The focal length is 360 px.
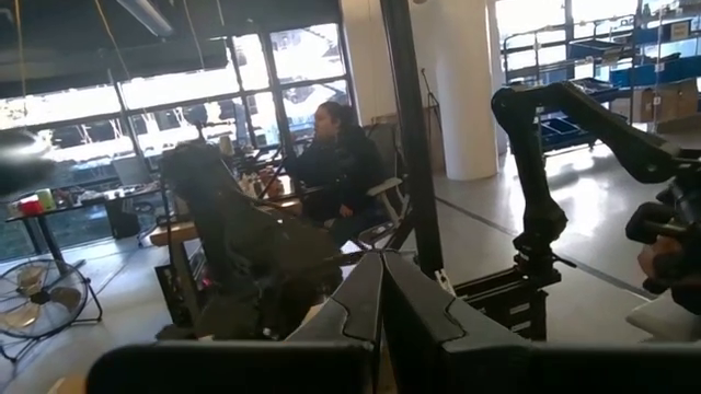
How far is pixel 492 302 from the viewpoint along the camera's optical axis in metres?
0.71

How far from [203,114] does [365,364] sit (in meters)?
4.34

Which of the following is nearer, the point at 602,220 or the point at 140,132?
the point at 602,220

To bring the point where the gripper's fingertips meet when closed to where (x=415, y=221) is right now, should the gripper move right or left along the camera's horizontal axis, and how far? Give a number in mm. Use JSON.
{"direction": "right", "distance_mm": 102}

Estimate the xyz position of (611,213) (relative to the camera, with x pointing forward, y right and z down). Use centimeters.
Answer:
(293.8, 216.7, 11.4)

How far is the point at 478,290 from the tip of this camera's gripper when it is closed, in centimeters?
69.5

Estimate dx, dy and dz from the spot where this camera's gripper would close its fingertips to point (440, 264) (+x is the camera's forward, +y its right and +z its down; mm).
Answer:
(554, 155, 101)

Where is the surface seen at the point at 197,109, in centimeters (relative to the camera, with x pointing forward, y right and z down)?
(390.5, -171.5, -100.0)

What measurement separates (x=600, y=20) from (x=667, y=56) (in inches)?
39.90

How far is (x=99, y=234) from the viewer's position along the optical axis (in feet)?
13.27

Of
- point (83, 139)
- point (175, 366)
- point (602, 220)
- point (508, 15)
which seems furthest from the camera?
point (508, 15)

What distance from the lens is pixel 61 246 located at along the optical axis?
397.9cm

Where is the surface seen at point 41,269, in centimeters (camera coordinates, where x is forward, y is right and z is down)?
(280.2, -249.0, 55.5)

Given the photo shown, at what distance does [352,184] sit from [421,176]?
1.43m

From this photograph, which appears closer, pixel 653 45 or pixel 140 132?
pixel 140 132

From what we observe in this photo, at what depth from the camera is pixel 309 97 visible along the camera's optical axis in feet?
14.63

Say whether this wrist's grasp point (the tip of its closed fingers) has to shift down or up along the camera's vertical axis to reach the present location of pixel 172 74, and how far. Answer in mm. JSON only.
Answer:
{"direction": "up", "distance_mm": 1381}

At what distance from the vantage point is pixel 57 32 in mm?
3583

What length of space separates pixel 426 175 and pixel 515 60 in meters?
4.66

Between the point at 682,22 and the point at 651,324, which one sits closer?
the point at 651,324

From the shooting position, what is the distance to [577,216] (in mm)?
3012

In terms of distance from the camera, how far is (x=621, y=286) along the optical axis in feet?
6.68

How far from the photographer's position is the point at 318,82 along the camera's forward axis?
443.5cm

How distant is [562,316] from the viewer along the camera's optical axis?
189.2 centimetres

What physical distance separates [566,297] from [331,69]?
11.754 feet

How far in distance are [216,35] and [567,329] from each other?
13.446 feet

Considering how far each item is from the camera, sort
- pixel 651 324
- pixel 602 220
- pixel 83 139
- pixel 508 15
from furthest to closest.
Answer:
pixel 508 15
pixel 83 139
pixel 602 220
pixel 651 324
